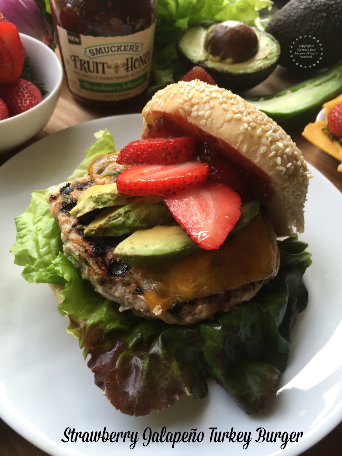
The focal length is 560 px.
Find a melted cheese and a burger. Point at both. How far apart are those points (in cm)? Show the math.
Melted cheese: at (213, 269), depth ≈ 27.4 cm
Burger: at (184, 253), depth ≈ 26.8 cm
Gap in the image plane ≈ 1.6 cm
Depth gap = 27.4 − 26.8 = 0.6 cm
Distance = √(gap in the image plane² + depth gap²) = √(1.6² + 0.6²) = 1.7 cm
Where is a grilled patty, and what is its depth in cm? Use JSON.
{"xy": [121, 272], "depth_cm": 27.7}
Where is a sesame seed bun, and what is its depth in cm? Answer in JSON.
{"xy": [239, 142], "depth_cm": 27.4}
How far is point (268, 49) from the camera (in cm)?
45.2
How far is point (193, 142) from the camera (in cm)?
29.4
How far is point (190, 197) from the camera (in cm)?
27.7
